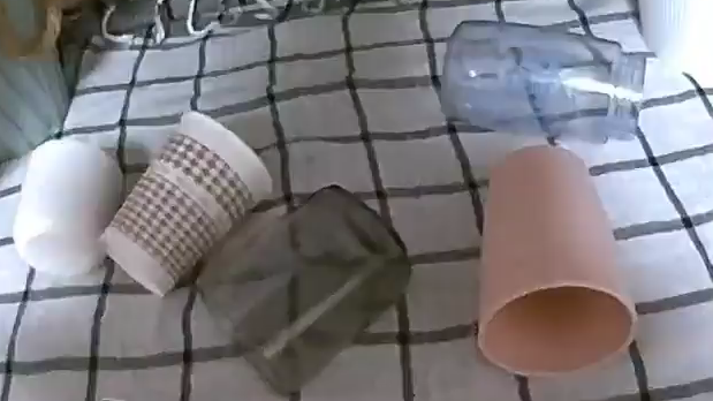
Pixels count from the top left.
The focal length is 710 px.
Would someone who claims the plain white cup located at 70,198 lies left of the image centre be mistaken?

no

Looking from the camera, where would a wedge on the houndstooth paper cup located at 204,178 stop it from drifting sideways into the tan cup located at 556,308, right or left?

right

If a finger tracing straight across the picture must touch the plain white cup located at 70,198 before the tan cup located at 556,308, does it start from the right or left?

left

